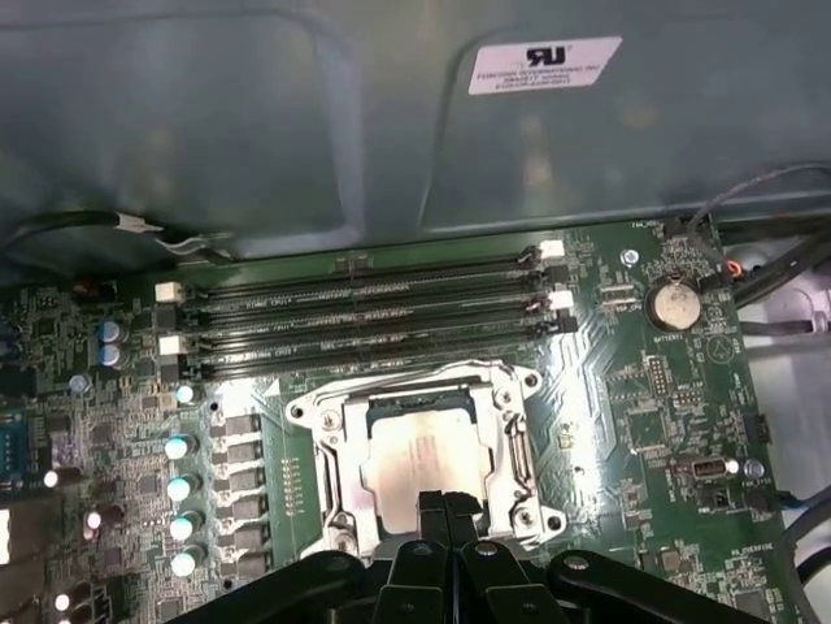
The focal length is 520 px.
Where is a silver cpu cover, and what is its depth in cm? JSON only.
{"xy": [347, 447], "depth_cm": 19.5}
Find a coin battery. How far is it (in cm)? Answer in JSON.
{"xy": [674, 303], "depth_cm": 21.4}
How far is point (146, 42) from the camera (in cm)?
9.1
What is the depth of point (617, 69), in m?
0.115
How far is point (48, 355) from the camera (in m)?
0.199
